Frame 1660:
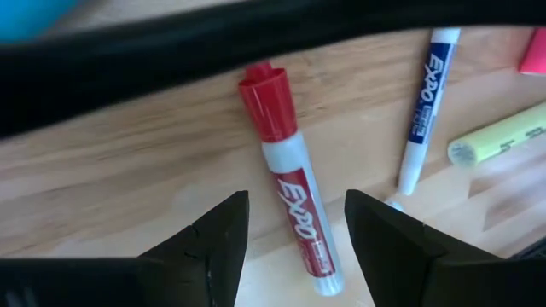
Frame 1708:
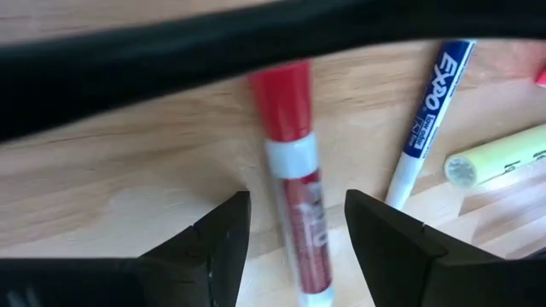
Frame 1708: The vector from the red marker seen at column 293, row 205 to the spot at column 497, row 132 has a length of 0.10 meters.
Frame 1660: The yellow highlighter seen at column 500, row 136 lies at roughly 0.16 meters from the camera.
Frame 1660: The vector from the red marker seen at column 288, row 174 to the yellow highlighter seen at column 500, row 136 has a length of 0.13 meters.
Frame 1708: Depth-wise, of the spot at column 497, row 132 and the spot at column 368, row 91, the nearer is the spot at column 368, row 91.
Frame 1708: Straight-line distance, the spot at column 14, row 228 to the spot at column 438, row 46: 0.14 meters.
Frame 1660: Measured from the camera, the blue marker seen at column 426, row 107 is 0.14 meters away.
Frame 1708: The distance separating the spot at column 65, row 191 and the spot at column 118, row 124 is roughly 0.02 meters.
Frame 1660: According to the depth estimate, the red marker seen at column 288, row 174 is 0.11 meters from the camera.
